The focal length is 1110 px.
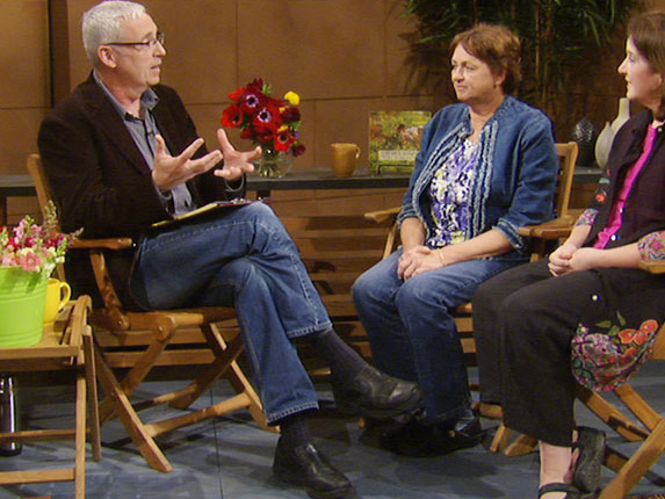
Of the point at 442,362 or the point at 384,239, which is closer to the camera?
the point at 442,362

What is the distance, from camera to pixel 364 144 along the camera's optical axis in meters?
5.68

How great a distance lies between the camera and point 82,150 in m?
3.50

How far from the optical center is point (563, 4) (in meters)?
5.26

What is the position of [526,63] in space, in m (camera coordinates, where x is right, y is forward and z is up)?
(0.93, 5.39, 0.90)

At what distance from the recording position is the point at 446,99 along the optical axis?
5685 millimetres

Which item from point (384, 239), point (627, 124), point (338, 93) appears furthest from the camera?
point (338, 93)

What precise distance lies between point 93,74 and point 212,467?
53.1 inches

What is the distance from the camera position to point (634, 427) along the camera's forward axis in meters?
3.60

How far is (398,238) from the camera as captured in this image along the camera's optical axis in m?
4.46

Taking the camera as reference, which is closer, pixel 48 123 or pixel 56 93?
pixel 48 123

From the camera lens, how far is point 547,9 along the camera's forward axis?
526 centimetres

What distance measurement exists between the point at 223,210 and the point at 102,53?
66 cm

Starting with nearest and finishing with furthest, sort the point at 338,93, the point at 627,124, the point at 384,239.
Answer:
the point at 627,124 < the point at 384,239 < the point at 338,93

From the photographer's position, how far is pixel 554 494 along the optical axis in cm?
313

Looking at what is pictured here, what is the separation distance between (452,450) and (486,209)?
82 centimetres

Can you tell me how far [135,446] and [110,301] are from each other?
54 centimetres

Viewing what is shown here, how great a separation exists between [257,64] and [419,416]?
2.33m

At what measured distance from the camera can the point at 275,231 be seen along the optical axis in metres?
3.48

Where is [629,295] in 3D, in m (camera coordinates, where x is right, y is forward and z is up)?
(0.84, 3.19, -0.13)

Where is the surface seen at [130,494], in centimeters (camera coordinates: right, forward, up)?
(-61, 335, -74)

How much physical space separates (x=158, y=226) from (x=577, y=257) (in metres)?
1.30

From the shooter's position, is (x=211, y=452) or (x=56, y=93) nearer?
(x=211, y=452)
